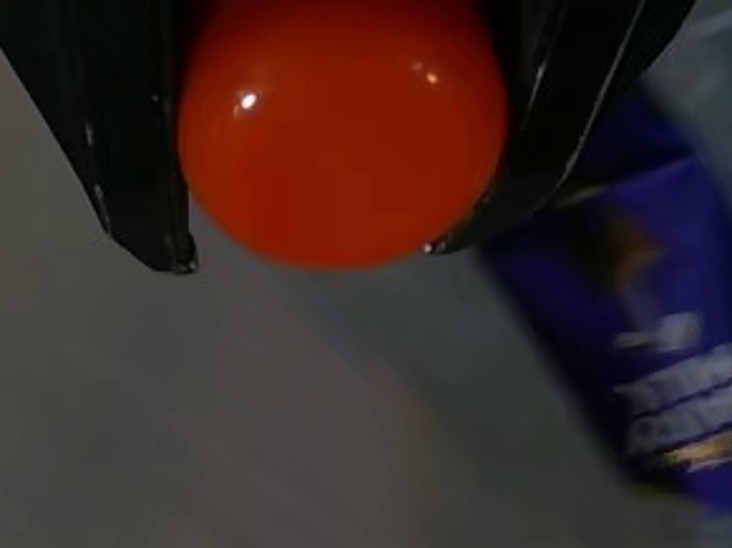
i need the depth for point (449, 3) Point (449, 3) sits about 7.7 centimeters away.
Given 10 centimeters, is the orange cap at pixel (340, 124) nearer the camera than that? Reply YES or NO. YES.
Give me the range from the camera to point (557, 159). Close to 8.8 centimeters.
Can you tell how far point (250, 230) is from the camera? I'd estimate 8.0 centimeters.
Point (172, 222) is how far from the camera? Approximately 8.8 centimeters.
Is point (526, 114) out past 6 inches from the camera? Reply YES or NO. NO.
